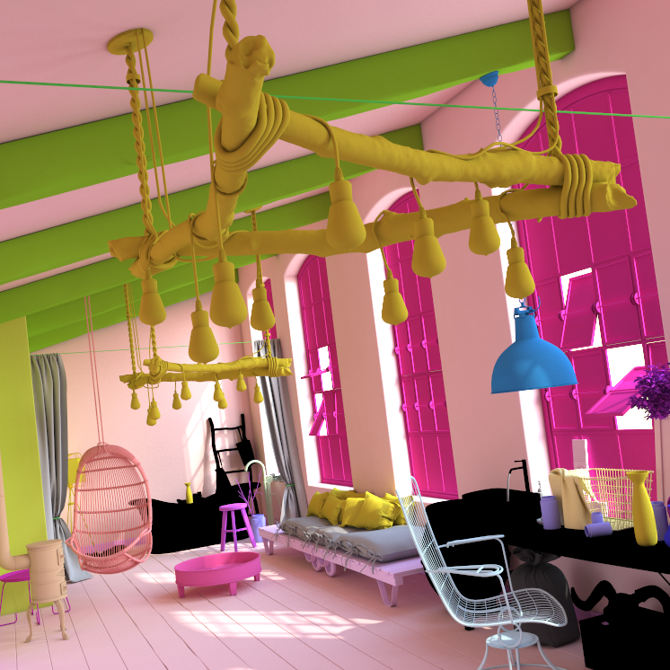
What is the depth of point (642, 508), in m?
4.16
